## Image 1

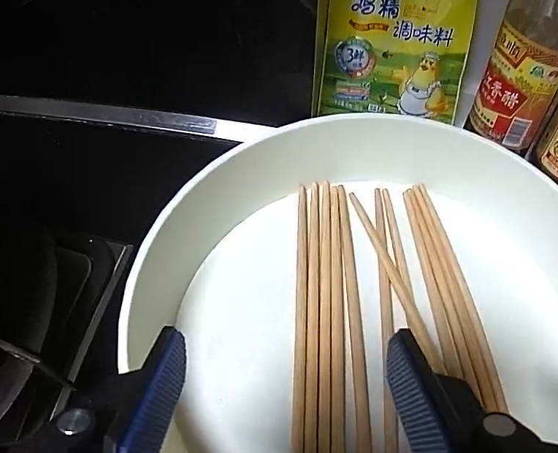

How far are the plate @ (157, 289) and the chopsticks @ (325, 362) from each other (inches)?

About 4.0 in.

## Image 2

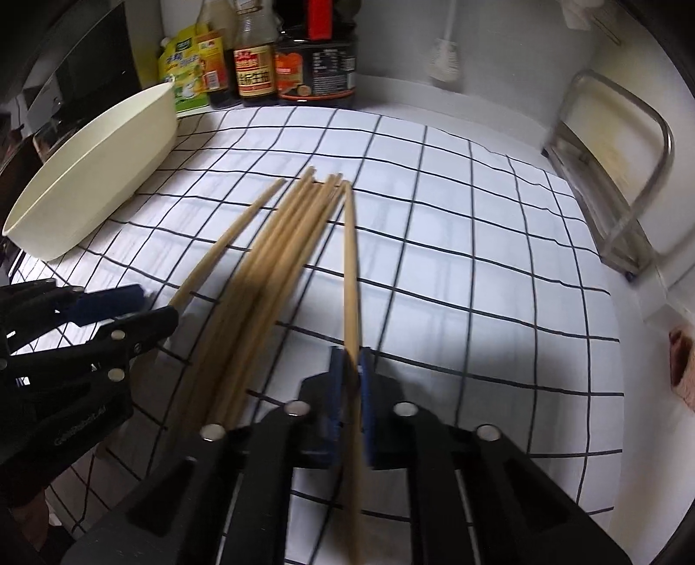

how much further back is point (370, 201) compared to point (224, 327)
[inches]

About 2.1 in.

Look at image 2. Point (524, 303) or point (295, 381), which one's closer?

Point (295, 381).

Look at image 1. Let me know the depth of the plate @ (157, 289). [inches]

About 9.5 in.

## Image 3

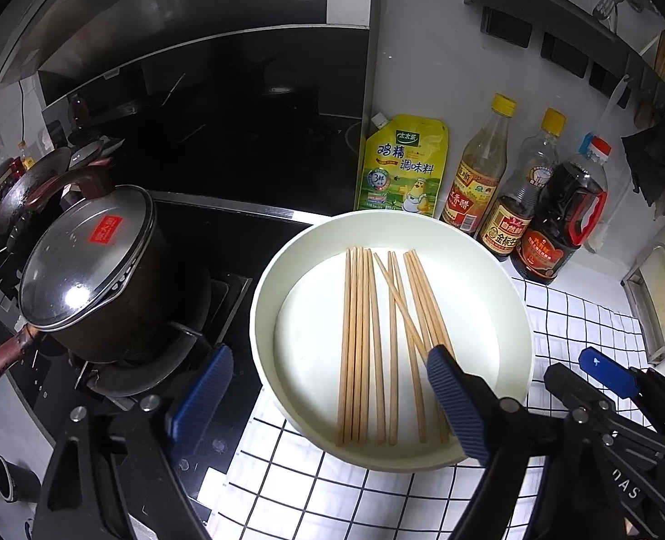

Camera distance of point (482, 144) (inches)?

About 11.8 in.

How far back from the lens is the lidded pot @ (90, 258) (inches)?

About 6.6 in.

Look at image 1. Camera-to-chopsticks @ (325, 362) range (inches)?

About 9.6 in.

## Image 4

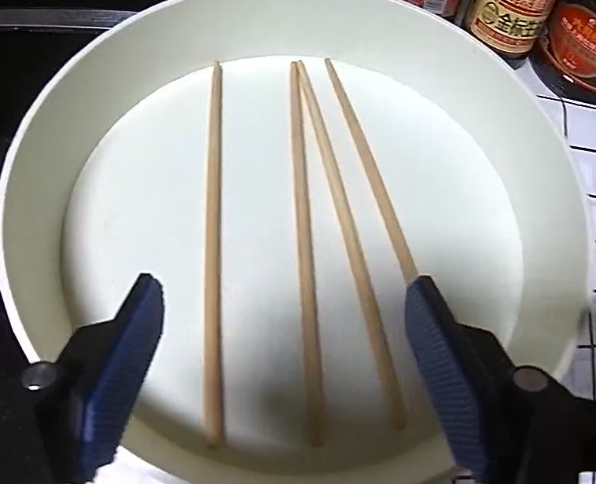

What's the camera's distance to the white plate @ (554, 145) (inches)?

About 9.2 in.

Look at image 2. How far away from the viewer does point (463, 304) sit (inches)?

About 5.7 in.

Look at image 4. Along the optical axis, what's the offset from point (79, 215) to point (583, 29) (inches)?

About 2.0 in.

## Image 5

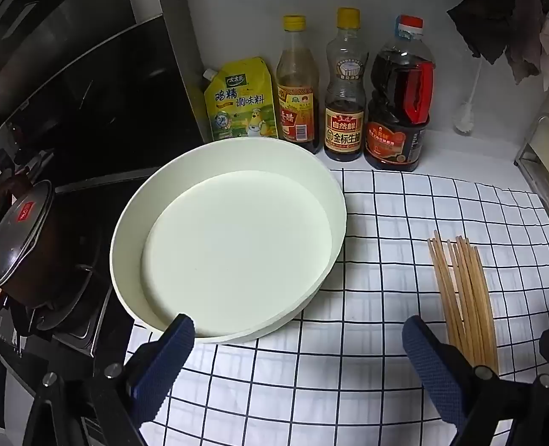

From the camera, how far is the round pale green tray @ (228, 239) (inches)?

About 13.0 in.

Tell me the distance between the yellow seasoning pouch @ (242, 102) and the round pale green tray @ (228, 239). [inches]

About 10.2 in.

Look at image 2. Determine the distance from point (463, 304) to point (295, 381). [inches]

About 4.0 in.

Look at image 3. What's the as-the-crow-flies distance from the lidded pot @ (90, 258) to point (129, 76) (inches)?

About 14.4 in.

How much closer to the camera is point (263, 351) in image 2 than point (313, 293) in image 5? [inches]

3.5 in.

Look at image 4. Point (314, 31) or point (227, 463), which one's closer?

Point (227, 463).

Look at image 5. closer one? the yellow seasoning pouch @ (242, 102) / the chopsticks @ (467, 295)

The chopsticks.

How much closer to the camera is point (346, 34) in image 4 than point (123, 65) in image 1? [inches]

2.8 in.

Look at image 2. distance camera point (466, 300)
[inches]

About 5.8 in.

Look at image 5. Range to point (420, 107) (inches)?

About 11.6 in.

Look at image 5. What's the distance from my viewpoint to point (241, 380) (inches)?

About 9.5 in.

